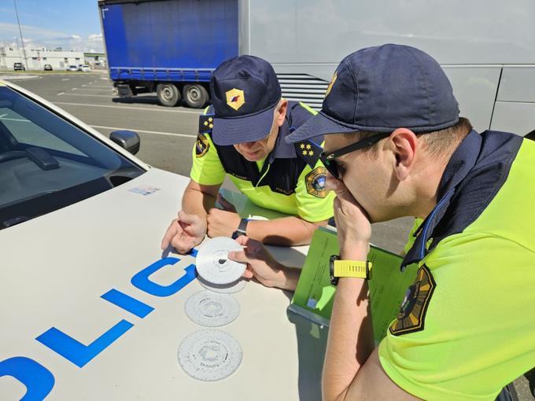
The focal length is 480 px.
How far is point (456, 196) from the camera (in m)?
0.720
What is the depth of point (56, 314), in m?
0.874
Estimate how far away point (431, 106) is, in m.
0.748
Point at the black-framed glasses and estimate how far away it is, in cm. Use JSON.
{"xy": [347, 150], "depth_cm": 80.9}
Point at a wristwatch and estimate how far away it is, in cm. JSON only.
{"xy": [348, 269], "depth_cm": 81.3}
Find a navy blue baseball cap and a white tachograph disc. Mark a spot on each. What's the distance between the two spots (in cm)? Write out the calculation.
Navy blue baseball cap: at (385, 94), depth ≈ 75.4 cm
White tachograph disc: at (209, 355), depth ≈ 82.6 cm
Difference in the image plane ≈ 52.1 cm
Depth difference = 82.6 - 75.4 = 7.2 cm
Total distance = √(difference in the image plane² + depth difference²) = √(52.1² + 7.2²) = 52.6 cm
